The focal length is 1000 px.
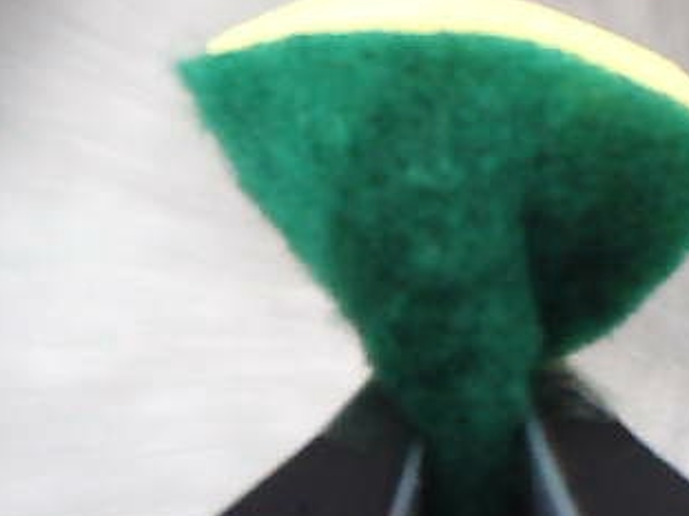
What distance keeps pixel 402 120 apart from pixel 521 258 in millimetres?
20

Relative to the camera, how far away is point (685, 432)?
20.0 cm

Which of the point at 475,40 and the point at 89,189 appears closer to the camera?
the point at 475,40

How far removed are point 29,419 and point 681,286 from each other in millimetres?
138

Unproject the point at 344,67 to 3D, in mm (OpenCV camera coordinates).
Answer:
(0, -21, 107)

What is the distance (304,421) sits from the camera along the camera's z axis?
21.3cm

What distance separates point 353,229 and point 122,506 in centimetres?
13.7

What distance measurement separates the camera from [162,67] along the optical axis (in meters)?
0.21

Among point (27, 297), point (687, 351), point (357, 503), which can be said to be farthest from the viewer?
point (27, 297)

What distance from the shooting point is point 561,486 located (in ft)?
0.29

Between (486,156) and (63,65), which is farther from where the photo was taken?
(63,65)

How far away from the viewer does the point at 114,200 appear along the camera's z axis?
8.40 inches

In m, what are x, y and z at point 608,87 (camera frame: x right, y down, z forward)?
(0.029, -0.019, 0.106)

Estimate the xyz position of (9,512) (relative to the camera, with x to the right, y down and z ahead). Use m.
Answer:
(-0.069, 0.053, 0.228)

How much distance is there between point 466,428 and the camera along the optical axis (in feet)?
0.34

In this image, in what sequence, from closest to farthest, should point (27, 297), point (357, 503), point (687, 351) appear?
point (357, 503)
point (687, 351)
point (27, 297)

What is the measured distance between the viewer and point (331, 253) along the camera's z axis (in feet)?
0.35

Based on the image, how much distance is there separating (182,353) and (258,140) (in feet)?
0.36

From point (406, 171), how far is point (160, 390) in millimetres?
128

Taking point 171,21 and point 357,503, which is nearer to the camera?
point 357,503

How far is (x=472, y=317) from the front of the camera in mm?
103

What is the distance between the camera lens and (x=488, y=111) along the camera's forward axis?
0.341 feet

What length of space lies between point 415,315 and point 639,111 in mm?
34
